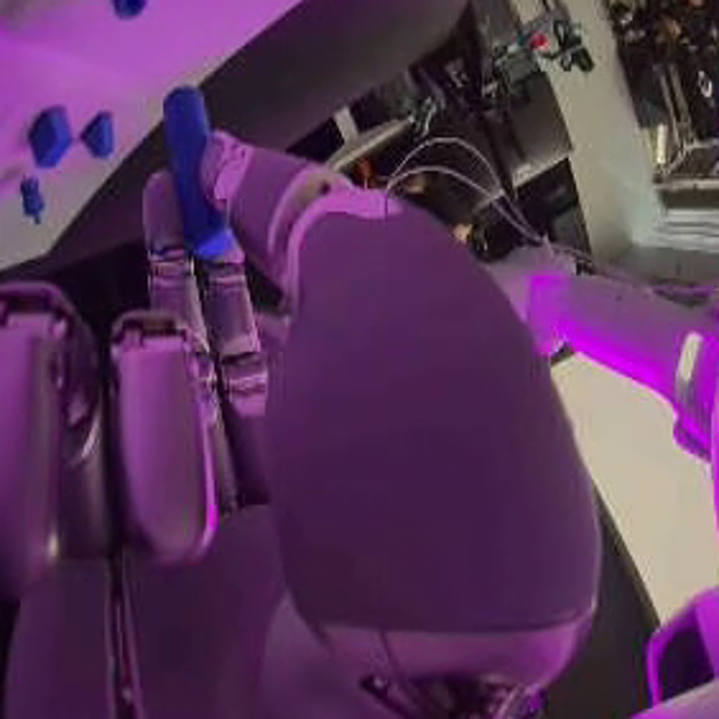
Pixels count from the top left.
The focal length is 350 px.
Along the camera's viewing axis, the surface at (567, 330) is 443 millimeters out.
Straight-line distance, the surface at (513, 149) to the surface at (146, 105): 1367 millimeters.
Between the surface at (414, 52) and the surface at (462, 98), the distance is 145 millimeters.
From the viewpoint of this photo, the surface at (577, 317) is 425 millimeters away.
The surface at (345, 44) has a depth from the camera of 298 millimeters.
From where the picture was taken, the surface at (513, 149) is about 1188 millimeters away.
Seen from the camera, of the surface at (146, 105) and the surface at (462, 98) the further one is the surface at (462, 98).
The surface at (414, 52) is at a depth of 463 millimeters.
